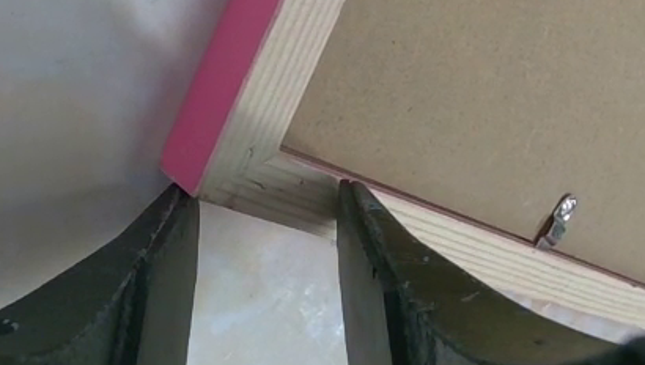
(1) how far away is the spot at (623,52) from the camera in this shot
I need it in m. Number only.
Solution: 0.210
(2) Estimate depth: the spot at (530,268). I need it in m. Number only.
Solution: 0.207
(3) From the camera, how far is the spot at (65,62) in m? Number only.
Solution: 0.126
(4) Calculate the distance from the spot at (419,188) to the spot at (427,302). I need it in m. Number only.
Solution: 0.096
(5) how far between the spot at (530,268) and the spot at (623,52)
I need it in m. Number only.
Solution: 0.071
